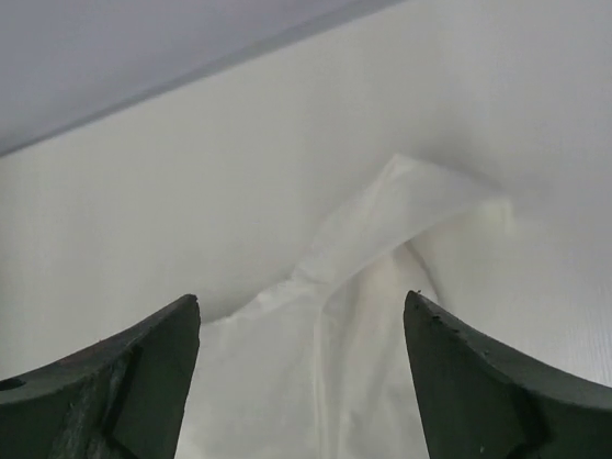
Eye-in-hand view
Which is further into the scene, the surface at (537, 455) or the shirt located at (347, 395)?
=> The shirt located at (347, 395) is farther.
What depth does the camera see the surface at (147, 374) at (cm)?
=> Roughly 9.8 cm.
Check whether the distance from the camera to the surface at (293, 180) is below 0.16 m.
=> no
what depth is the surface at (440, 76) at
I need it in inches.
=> About 14.0 in from the camera.
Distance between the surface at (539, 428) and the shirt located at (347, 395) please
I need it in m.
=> 0.306 m or so.
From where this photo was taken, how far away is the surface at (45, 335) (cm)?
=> Roughly 54.3 cm from the viewpoint.
